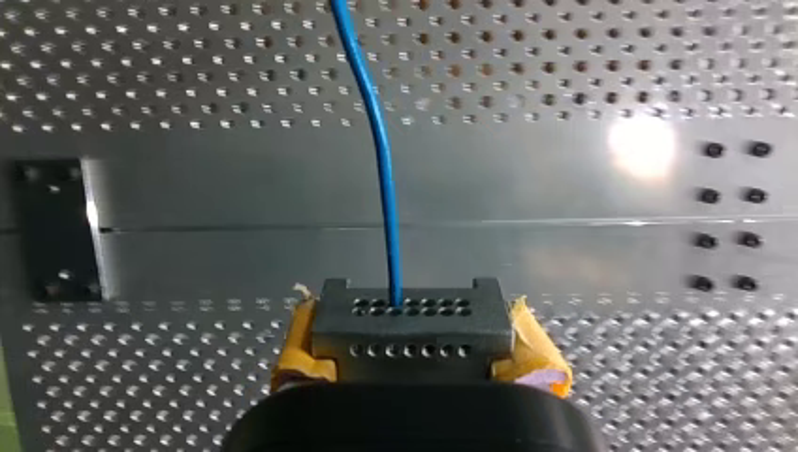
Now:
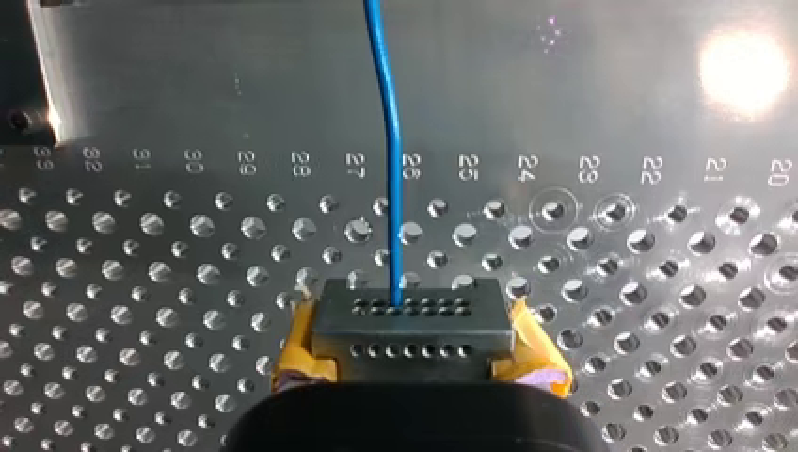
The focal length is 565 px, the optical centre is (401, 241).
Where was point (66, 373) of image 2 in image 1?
[96, 428]
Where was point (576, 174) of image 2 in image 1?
hidden
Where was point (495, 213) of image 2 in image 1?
hidden
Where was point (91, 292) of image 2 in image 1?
[115, 378]
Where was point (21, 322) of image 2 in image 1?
[71, 399]
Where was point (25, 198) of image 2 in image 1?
[82, 327]
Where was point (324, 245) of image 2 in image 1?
[248, 345]
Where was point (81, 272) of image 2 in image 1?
[111, 367]
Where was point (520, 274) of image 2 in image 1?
hidden
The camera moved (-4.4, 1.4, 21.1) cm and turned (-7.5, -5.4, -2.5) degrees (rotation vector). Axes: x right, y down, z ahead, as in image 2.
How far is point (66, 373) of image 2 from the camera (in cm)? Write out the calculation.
Same point in image 1: (96, 428)
Lens distortion: small
Corrected for the turn = (96, 428) rotated by (7.5, 5.4, 2.5) degrees = (164, 331)
Shift in x = 164 - 66 = 98 px
Pixels from centre = 164 - 401 = -237 px
Depth = (focal length × move right - pixels from centre × move ahead) / shift = (565 × (-4.4) - (-237) × 21.1) / 98 = (-2486 - (-5000.7)) / 98 = 2514.7 / 98 = 25.7 cm
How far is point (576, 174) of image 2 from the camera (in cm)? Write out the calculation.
Same point in image 1: hidden, so can't triangulate
Depth ≈ 19.3 cm
